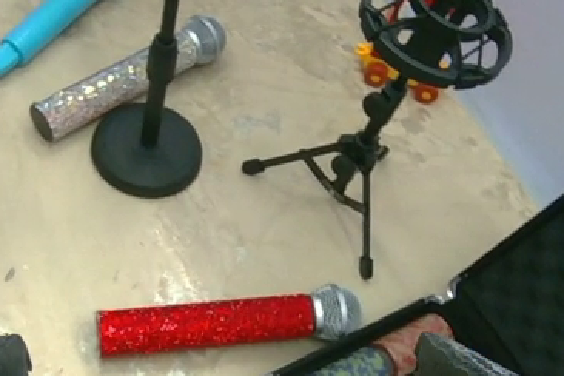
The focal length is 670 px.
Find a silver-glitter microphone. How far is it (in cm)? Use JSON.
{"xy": [114, 85], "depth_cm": 65.8}
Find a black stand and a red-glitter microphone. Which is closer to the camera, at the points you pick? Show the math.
Black stand: at (147, 150), depth ≈ 65.2 cm
Red-glitter microphone: at (161, 329), depth ≈ 54.4 cm
Compare the depths: 54.4 < 65.2
Closer to the camera: red-glitter microphone
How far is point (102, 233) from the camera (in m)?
0.62
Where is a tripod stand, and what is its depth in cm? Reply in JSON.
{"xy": [441, 16], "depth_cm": 40.5}
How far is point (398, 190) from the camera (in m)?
0.72
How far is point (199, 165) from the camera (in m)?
0.66
